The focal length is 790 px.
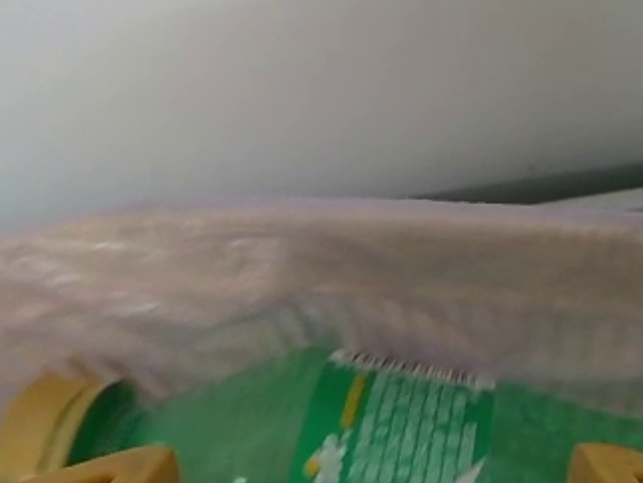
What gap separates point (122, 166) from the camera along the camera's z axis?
19.72 inches

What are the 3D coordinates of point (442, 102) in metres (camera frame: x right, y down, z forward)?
(0.071, -0.081, 0.454)

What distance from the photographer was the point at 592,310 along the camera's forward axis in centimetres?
12.4

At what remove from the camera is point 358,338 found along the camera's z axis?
0.140 metres

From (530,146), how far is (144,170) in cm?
24.5

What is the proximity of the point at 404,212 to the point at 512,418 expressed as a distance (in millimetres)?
37

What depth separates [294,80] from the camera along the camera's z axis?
0.437 metres

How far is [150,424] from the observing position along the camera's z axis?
15.6cm

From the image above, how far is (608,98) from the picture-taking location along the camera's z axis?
45.4 cm

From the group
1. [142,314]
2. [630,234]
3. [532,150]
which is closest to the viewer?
[630,234]

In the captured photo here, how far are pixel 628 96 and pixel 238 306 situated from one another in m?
0.383

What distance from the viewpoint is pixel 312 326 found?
0.141 metres

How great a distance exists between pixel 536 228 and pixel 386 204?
23 millimetres

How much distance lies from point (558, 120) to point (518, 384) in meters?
0.371

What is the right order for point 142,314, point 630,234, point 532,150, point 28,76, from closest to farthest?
point 630,234, point 142,314, point 28,76, point 532,150

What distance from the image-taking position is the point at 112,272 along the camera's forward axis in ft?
0.455

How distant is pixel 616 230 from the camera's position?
0.116 metres

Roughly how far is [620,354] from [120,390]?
0.309ft

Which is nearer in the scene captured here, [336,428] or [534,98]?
[336,428]

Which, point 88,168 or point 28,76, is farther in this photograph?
point 88,168

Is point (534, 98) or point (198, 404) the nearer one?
point (198, 404)

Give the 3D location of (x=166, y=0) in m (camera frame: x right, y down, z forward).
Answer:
(-0.076, -0.118, 0.385)

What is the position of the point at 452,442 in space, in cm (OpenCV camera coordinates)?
(2.1, 3.2, 12.5)
